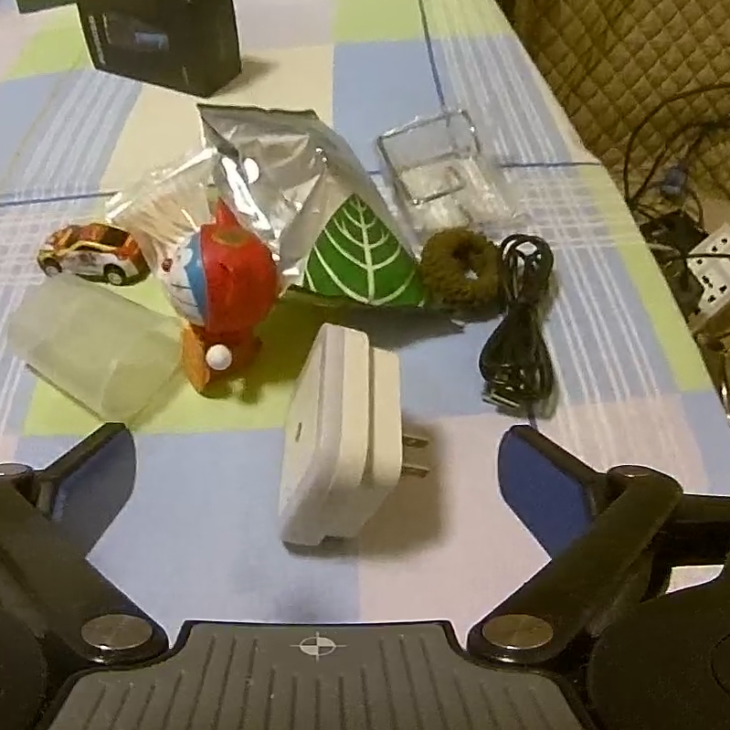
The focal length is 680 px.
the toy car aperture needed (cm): 2.8
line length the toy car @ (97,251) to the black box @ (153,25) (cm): 19.9
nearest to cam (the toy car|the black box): toy car
